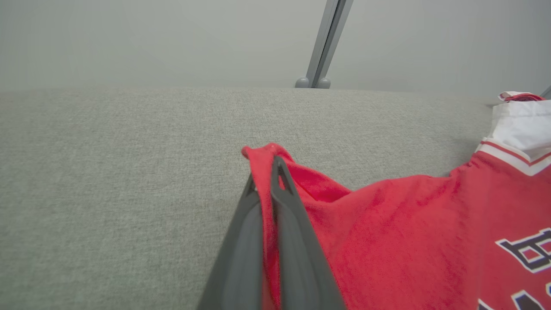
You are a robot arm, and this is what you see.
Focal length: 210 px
Along the viewing direction, how far away is the surface at (x=361, y=126)?
=> 10.2 inches.
If you measured from the camera, would the surface at (x=403, y=190) or the surface at (x=108, y=231) be closer?
=> The surface at (x=108, y=231).
Compute the depth of the surface at (x=174, y=25) in camera coordinates.
=> 18.7 inches.
I need to know if the surface at (x=367, y=268) is closer than 8 inches to the camera.
=> Yep.
what is distance of the surface at (x=110, y=255) to the camera
=> 4.9 inches.
For the log: distance between the surface at (x=51, y=80) and the surface at (x=367, y=268)?
=> 30.3 inches.
